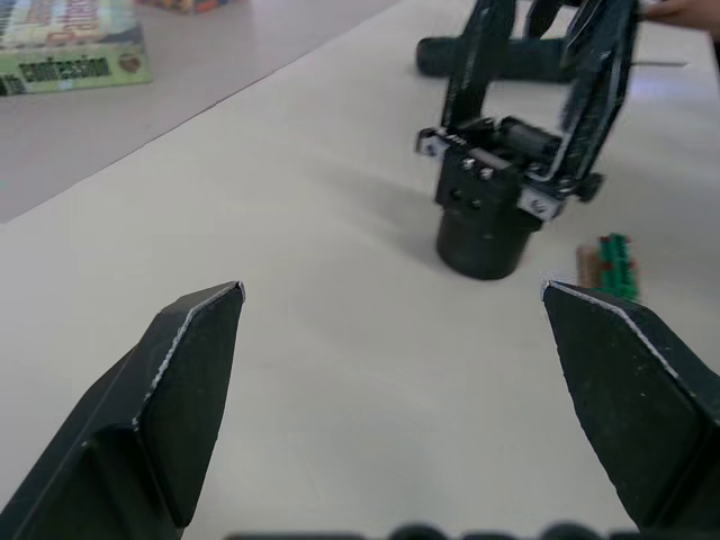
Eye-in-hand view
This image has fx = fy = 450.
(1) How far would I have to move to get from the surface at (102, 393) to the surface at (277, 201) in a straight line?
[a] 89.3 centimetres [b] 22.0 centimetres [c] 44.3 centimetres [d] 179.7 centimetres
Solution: b
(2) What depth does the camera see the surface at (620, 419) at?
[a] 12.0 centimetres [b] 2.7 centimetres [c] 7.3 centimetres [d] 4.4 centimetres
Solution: c
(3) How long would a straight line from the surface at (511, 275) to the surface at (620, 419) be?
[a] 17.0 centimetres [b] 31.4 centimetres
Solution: a
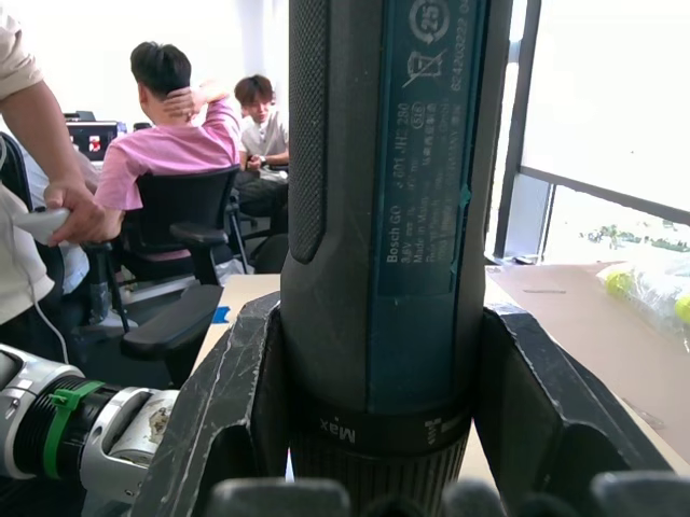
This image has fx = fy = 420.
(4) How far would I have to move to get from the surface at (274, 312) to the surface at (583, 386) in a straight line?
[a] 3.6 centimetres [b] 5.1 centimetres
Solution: b
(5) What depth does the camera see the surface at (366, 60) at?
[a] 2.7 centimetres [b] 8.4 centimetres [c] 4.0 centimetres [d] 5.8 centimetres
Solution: d
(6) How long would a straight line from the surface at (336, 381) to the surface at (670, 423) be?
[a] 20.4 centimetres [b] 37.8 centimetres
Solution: b
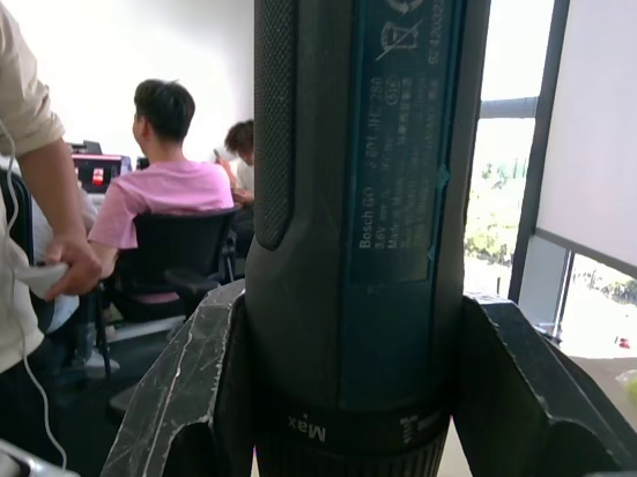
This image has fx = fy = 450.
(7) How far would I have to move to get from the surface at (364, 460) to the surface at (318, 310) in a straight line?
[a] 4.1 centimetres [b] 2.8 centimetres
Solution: b
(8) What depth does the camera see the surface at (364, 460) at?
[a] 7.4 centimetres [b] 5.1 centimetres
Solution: a
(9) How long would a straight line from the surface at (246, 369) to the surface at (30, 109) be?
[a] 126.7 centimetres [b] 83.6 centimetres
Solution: b
